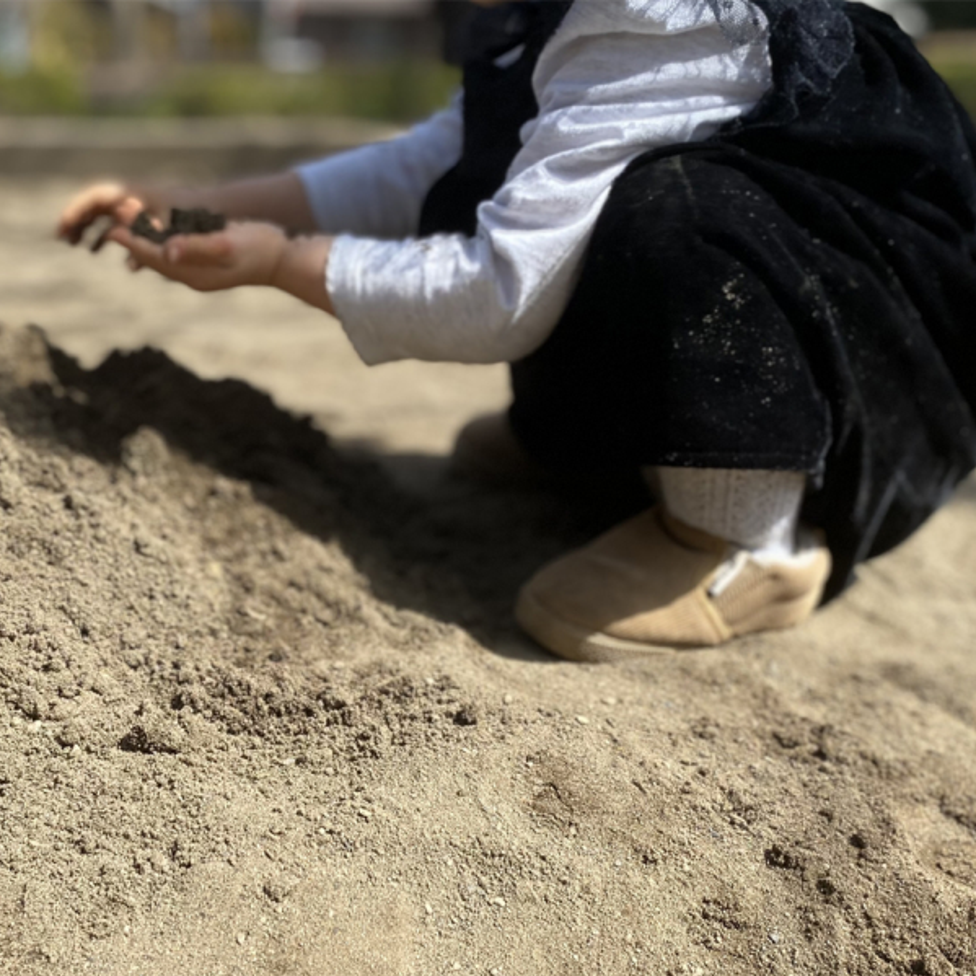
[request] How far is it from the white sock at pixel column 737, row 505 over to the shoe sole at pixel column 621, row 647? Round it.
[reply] It comes to 9 cm.
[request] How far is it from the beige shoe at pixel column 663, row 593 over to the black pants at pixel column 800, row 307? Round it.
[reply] It comes to 16 cm.
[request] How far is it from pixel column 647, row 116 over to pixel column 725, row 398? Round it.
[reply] It comes to 14 cm.
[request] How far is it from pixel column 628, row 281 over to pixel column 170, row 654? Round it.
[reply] It comes to 27 cm.
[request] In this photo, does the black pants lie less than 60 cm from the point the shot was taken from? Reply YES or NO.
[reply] NO
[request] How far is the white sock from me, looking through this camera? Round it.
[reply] Close to 88 cm.
